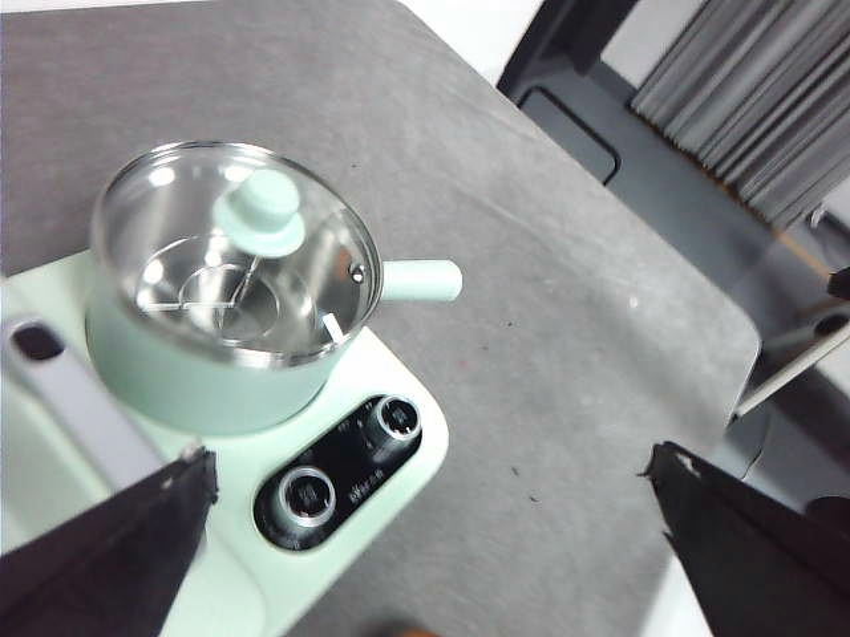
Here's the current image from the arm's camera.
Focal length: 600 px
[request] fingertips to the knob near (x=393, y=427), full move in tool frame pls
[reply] 29 mm to the left, 140 mm down, 249 mm forward
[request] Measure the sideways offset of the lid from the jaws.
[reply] 114 mm to the left
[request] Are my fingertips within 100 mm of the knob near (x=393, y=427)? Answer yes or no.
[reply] no
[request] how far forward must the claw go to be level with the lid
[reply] about 215 mm
